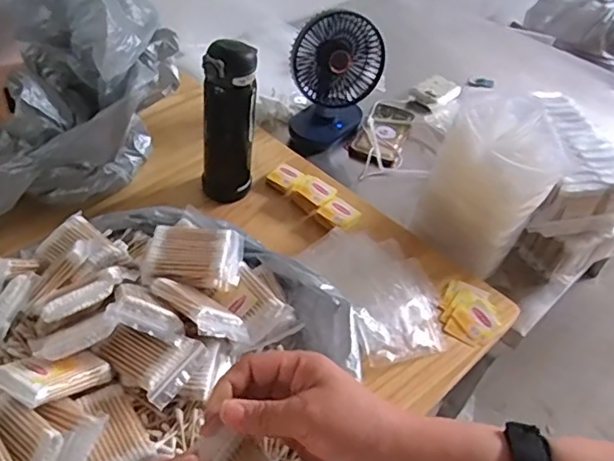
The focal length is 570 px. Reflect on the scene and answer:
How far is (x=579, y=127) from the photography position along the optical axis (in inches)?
32.33

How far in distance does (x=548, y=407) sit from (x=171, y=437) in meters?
0.980

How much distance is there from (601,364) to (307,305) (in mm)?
1013

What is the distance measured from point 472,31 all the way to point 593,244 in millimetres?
841

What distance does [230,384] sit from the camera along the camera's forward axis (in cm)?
37.5

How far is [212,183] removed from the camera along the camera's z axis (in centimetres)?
76.6

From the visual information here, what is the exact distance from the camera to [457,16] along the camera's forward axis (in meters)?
1.445

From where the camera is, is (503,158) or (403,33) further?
(403,33)

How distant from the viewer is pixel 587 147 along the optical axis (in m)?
0.792

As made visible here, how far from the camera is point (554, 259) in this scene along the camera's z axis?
31.16 inches

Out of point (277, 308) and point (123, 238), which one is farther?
point (123, 238)

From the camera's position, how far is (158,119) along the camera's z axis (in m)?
0.922

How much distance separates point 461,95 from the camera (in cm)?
119.9

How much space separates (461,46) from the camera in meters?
1.480

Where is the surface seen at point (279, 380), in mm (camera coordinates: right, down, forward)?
(-18, 100, 380)

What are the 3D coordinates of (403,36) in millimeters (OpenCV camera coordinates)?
(249, -505, 1511)

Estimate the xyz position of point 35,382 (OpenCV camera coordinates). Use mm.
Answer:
(-198, 111, 405)

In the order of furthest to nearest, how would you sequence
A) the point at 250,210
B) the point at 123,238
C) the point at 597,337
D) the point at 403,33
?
1. the point at 403,33
2. the point at 597,337
3. the point at 250,210
4. the point at 123,238

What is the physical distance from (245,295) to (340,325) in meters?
0.090

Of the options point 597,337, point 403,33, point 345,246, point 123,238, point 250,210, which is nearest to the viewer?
point 123,238

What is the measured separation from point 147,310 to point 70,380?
0.255 feet

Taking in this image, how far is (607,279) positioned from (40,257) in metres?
1.339

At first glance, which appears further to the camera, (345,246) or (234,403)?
(345,246)
